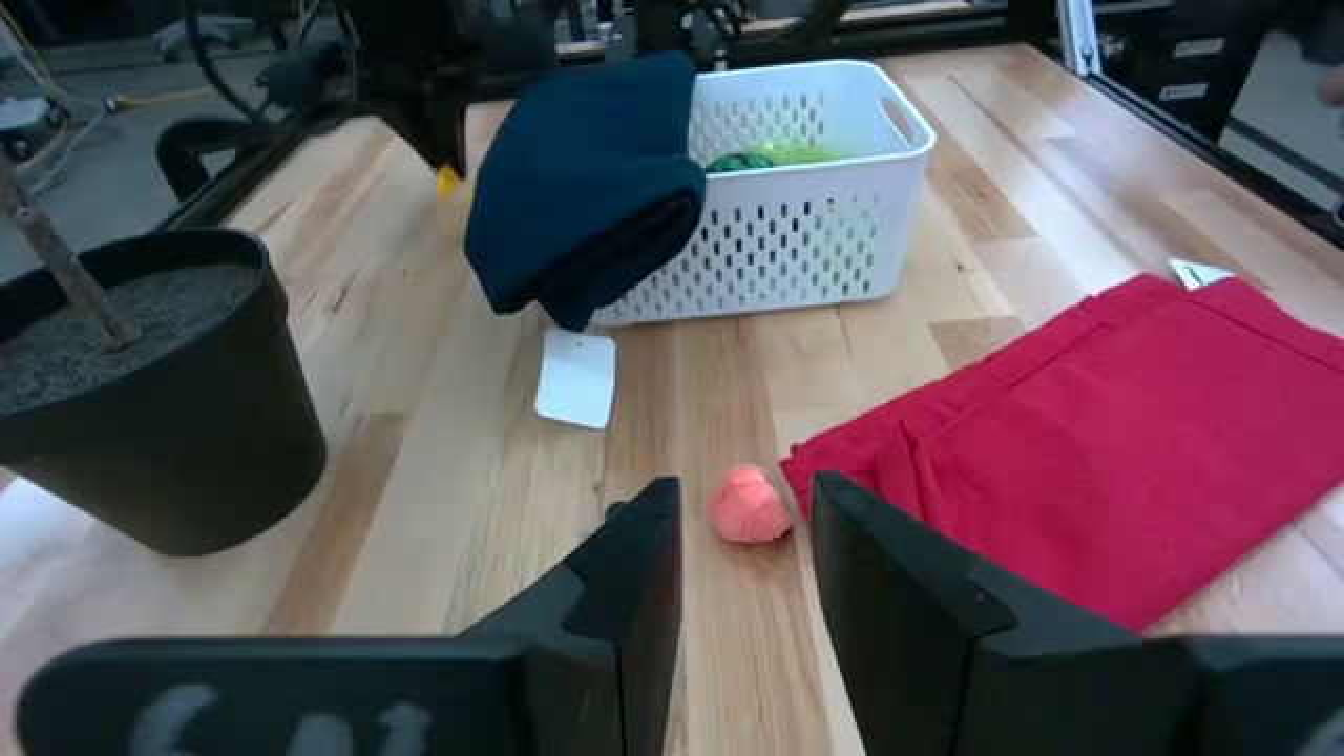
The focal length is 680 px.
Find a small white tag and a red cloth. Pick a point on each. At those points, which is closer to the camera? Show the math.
Small white tag: pixel (576, 389), depth ≈ 32.3 cm
Red cloth: pixel (1118, 452), depth ≈ 26.6 cm
Comparison: 26.6 < 32.3
Closer: red cloth
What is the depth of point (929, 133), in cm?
31.6
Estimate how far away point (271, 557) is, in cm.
28.0
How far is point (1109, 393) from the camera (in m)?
0.29
